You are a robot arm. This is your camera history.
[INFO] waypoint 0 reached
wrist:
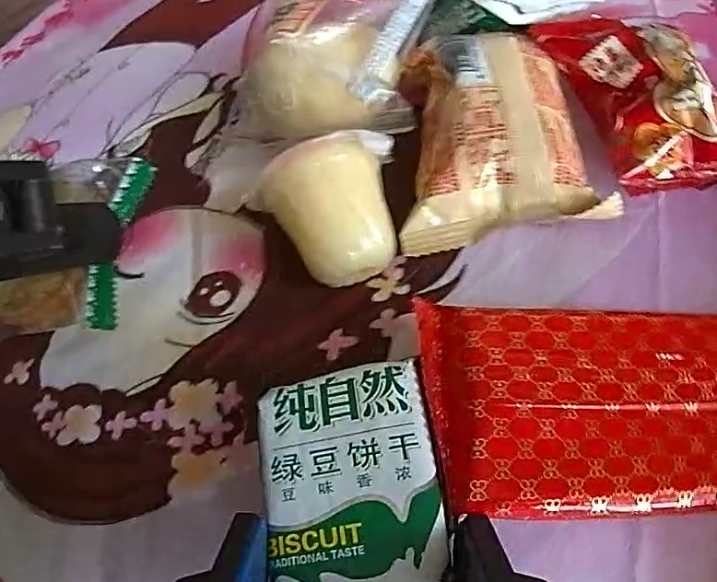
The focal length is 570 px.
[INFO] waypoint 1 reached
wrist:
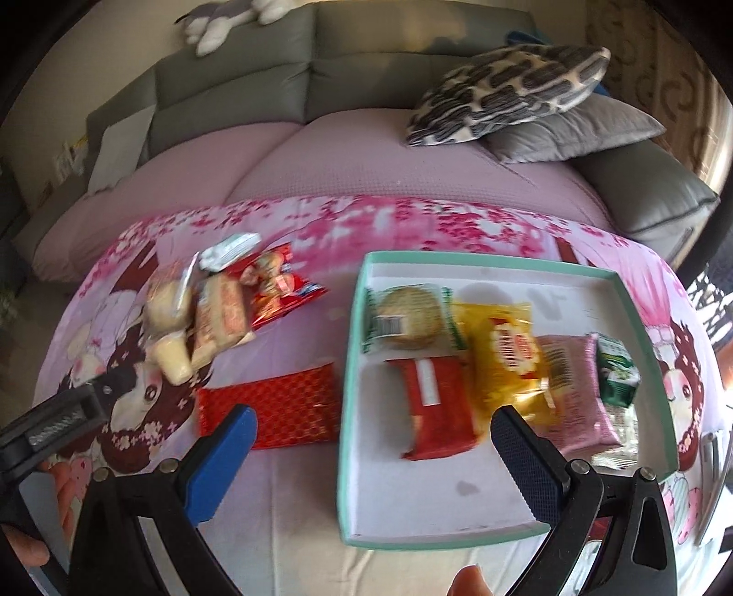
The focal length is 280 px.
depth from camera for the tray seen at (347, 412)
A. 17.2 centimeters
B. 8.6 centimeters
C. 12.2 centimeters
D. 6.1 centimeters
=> A
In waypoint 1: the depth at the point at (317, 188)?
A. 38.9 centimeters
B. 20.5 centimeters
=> A
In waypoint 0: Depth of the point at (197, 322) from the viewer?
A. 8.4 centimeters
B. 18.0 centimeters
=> B
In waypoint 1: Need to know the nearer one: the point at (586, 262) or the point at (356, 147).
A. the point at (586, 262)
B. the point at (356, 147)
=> A
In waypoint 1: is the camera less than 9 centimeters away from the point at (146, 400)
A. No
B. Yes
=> A
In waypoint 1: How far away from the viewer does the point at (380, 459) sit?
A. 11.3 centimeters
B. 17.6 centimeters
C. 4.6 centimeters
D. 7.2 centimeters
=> B
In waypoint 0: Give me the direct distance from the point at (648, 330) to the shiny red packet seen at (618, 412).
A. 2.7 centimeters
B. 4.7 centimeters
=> A
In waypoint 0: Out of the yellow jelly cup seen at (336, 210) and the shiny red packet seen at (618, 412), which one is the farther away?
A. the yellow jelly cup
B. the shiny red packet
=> A
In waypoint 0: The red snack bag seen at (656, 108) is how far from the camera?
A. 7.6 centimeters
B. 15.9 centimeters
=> B
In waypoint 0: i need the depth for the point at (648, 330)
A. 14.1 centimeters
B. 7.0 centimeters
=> A
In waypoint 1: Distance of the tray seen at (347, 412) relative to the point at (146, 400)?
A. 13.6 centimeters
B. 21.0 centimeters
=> B
